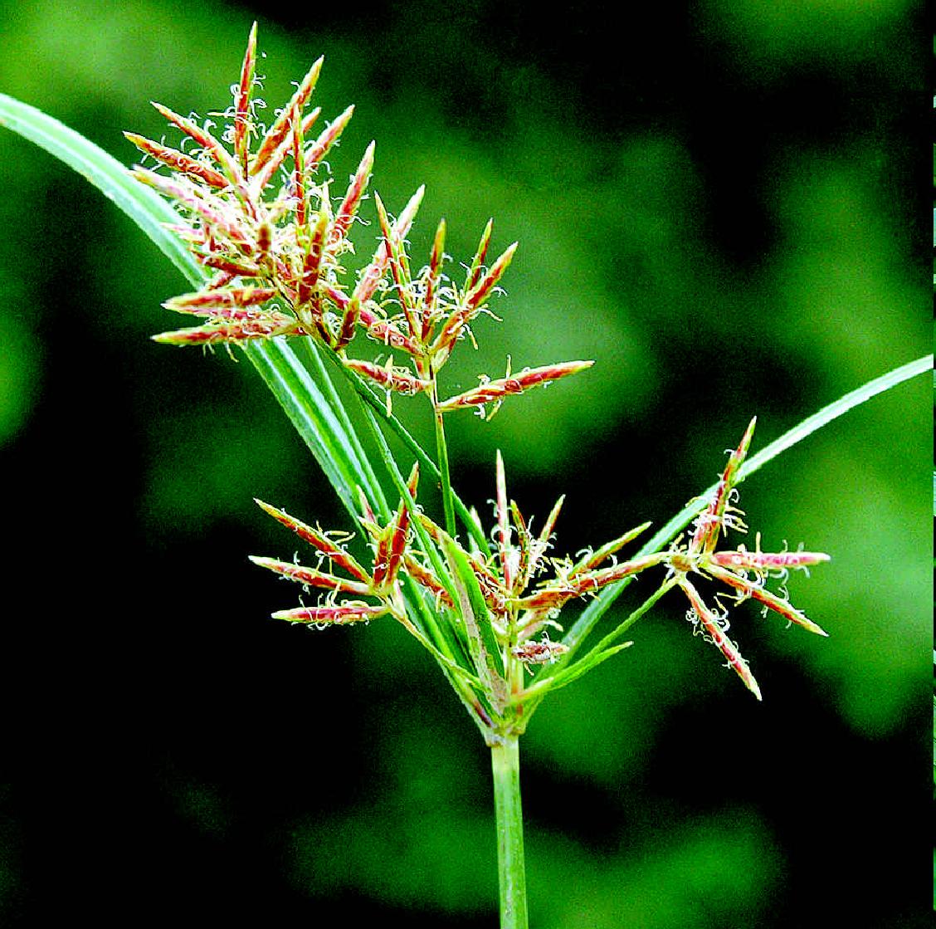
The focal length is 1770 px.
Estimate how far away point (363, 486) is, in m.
0.21
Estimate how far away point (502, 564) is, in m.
0.21
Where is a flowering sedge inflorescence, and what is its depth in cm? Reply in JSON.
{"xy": [419, 323], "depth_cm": 19.1}
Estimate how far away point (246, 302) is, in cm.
17.9
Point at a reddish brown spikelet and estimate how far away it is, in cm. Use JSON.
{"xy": [514, 384], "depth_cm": 19.2}
